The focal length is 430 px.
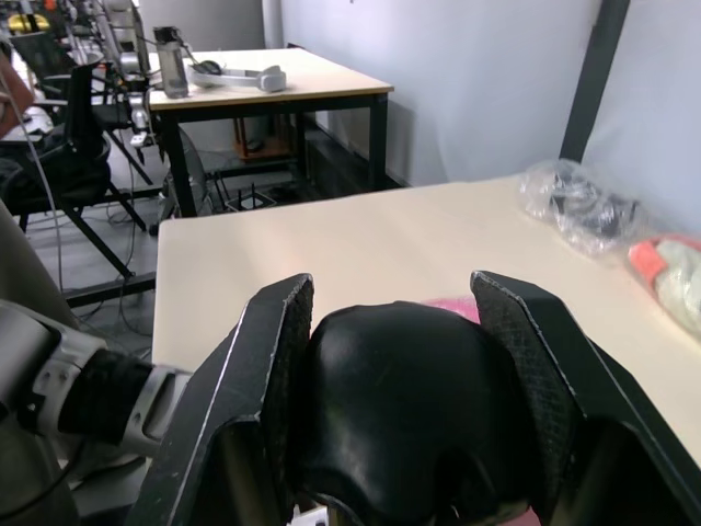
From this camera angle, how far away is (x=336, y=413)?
0.066 meters

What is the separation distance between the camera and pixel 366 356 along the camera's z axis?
2.84 inches

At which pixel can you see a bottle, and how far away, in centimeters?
(171, 60), 121.0 centimeters

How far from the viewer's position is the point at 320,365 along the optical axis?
0.245 ft

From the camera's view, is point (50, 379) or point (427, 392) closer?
point (427, 392)

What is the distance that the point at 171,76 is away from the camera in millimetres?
1232

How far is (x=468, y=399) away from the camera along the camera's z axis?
0.218 feet

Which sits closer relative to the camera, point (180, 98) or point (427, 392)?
point (427, 392)

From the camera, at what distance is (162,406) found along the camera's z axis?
28.5 centimetres

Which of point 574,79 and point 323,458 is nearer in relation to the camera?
point 323,458

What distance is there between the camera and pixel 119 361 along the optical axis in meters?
0.295

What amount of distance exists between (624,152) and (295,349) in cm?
95.1

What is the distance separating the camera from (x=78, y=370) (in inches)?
10.98

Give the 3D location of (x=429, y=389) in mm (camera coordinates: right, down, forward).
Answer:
(12, 20, 67)

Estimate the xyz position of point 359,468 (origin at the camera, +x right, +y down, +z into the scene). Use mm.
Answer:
(1, 30, 60)

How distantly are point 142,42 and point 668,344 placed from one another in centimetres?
164.0

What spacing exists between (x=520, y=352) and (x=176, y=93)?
136.2 cm
